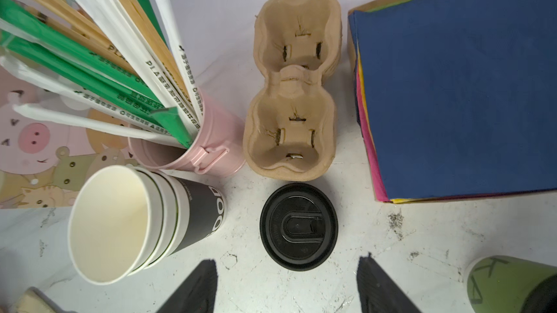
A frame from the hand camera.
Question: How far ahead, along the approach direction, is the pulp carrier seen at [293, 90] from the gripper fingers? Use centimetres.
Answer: About 19.2 cm.

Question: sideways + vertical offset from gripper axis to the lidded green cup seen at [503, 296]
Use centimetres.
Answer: 16.3 cm right, then 7.9 cm down.

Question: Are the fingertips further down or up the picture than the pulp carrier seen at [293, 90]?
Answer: Down.

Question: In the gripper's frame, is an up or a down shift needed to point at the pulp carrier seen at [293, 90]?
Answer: Up.

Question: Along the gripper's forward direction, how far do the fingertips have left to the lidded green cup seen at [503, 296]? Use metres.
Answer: About 0.038 m.

